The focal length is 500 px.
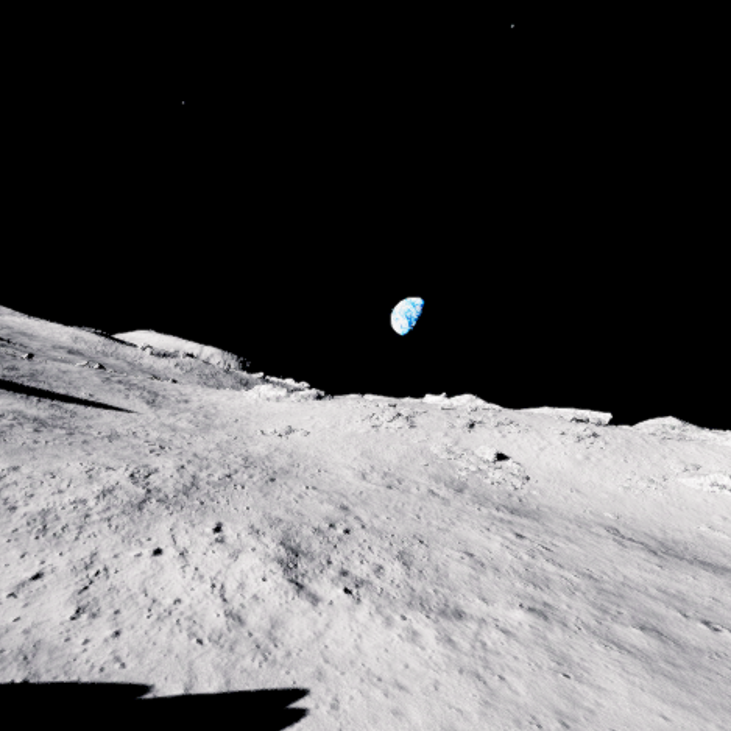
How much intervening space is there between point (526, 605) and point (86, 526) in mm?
17990

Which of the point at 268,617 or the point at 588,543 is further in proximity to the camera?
the point at 588,543

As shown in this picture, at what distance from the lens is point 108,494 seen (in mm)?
25378

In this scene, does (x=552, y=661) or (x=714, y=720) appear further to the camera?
(x=552, y=661)

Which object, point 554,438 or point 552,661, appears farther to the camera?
point 554,438

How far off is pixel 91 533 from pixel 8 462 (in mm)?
9967

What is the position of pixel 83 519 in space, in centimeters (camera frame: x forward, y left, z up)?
(2198, 1180, -667)

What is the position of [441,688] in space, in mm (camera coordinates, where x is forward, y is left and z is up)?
(12437, -2019, -8458)

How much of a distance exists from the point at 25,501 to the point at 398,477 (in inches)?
990

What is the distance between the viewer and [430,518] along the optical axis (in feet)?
94.6

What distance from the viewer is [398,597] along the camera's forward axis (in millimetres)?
18011

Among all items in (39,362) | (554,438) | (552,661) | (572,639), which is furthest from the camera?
(39,362)

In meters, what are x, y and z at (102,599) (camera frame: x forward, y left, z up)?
(15.95, 8.09, -7.35)

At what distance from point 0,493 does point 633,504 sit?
41995 millimetres

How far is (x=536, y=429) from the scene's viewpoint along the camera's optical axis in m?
56.4

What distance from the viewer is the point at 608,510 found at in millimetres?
37970

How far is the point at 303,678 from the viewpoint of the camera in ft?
41.5

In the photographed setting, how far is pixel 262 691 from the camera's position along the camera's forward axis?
12.0m

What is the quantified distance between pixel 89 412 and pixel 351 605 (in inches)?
1620

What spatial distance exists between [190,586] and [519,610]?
11.7 metres

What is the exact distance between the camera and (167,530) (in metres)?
22.2

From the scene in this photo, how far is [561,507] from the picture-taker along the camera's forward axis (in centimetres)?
3750

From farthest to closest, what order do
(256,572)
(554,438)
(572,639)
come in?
(554,438)
(256,572)
(572,639)
